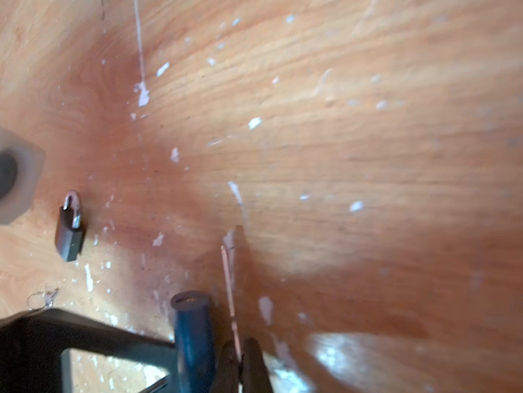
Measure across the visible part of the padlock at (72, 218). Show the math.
True span ~ 5.0 cm
Edges: (65, 260), (77, 193)
Span in pixels = sqrt((77 - 65)**2 + (260 - 193)**2) = 68 px
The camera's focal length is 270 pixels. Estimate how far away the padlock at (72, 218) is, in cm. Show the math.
Distance from the camera = focal length * true span / span in pixels = 270 * 5.0 / 68 = 19.9 cm
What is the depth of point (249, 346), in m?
0.09
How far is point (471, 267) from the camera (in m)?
0.06
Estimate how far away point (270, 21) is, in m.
0.10
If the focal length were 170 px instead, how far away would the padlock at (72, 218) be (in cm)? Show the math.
Distance from the camera = focal length * true span / span in pixels = 170 * 5.0 / 68 = 12.5 cm
